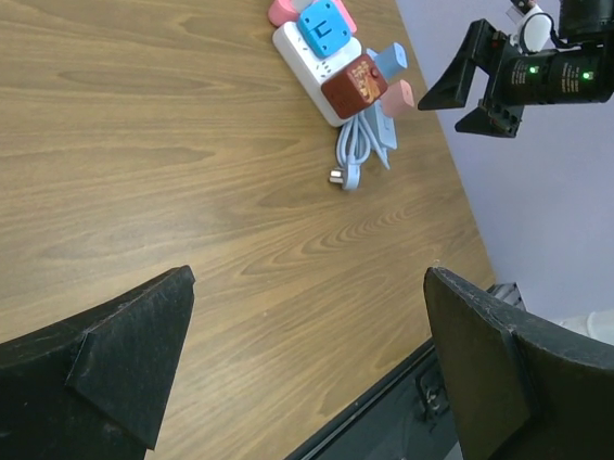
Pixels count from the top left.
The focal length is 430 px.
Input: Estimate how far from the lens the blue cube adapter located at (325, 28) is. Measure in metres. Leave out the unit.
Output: 0.549
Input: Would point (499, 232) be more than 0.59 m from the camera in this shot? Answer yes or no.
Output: Yes
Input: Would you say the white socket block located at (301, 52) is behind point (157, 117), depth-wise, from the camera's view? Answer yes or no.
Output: Yes
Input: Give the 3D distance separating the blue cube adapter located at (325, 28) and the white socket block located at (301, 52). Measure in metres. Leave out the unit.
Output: 0.045
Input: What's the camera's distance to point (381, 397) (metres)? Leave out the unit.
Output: 0.525
